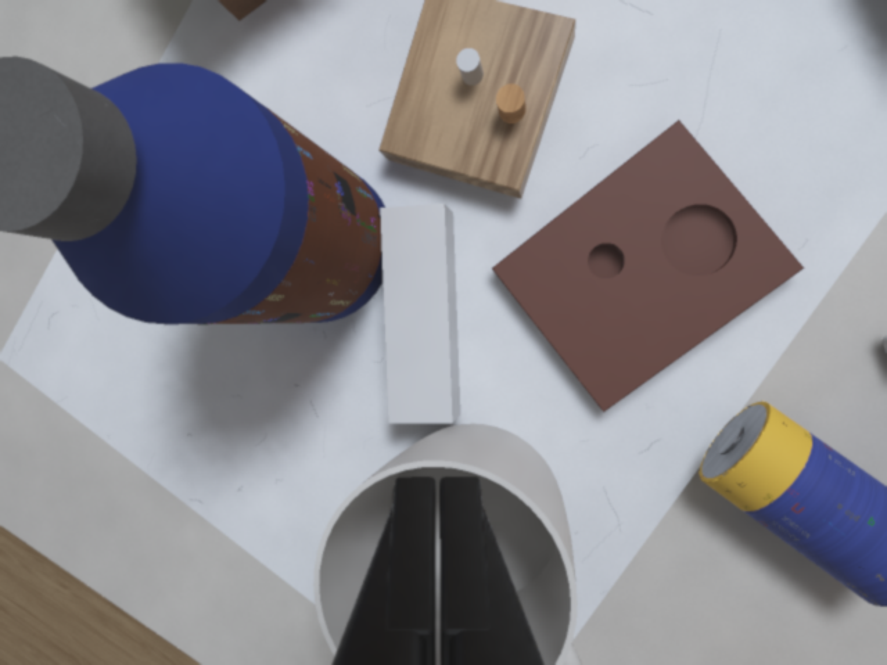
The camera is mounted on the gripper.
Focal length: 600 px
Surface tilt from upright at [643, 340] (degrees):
90 deg
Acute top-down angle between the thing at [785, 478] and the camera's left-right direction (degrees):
36 deg
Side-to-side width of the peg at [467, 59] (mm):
8 millimetres
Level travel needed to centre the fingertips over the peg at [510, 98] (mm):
113 millimetres
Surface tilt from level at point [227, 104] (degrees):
56 deg
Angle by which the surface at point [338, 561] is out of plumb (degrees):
0 deg
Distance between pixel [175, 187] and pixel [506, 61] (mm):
133 millimetres
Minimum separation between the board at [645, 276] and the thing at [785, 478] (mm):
26 millimetres
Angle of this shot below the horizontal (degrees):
79 deg
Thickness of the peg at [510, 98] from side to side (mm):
9 millimetres
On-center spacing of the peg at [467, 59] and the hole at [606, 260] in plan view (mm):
81 millimetres
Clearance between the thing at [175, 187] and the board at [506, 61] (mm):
12 millimetres
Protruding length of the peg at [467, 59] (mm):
12 millimetres
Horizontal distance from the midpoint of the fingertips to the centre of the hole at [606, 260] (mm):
73 millimetres
